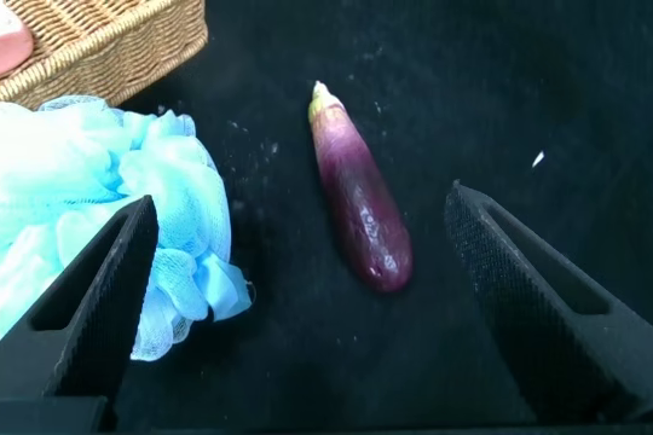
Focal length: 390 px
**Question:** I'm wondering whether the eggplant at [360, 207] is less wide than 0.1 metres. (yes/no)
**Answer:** Yes

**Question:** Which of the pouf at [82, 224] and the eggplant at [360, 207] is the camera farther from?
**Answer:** The eggplant, by depth.

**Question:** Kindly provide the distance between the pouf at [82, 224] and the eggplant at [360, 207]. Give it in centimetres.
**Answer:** I'd say 16.7 centimetres.

